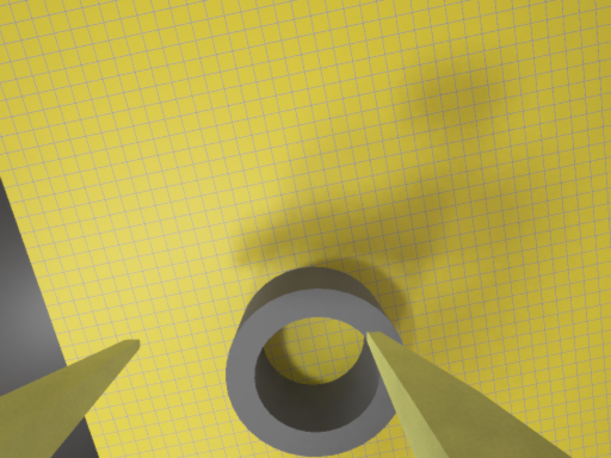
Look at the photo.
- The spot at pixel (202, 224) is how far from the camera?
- 0.232 m
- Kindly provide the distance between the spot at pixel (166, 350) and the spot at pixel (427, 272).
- 0.202 m
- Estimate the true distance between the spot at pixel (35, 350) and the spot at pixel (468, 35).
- 0.378 m
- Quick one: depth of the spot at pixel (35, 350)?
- 0.245 m
